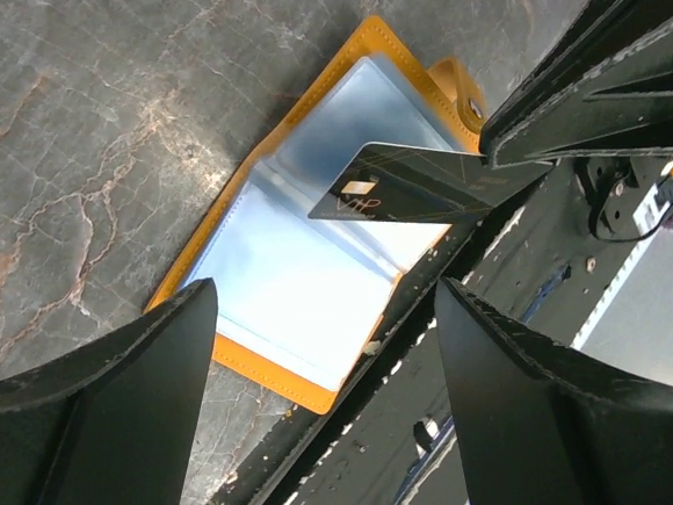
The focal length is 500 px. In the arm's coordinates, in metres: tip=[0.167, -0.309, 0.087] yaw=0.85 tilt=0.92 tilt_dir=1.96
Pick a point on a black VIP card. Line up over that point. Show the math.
Black VIP card: pixel (404, 185)
Where the gripper would land: (242, 260)
Gap right in the image ≈ 0.041 m
Gap up in the image ≈ 0.031 m
Image right, in the arm's axes = (cos(yaw), sin(yaw)) = (cos(0.85), sin(0.85)) = (0.660, 0.751)
Image up, in the arm's axes = (-sin(yaw), cos(yaw)) = (-0.751, 0.660)
Move = gap right * image right + gap up * image up = 0.041 * (0.660, 0.751) + 0.031 * (-0.751, 0.660) = (0.004, 0.051) m
Target = tip + move = (0.167, -0.309) + (0.004, 0.051) = (0.171, -0.258) m
Distance to move = sqrt(0.004^2 + 0.051^2) = 0.051 m
Lined up before moving (within 0.02 m)? 0.051 >= 0.02, so no
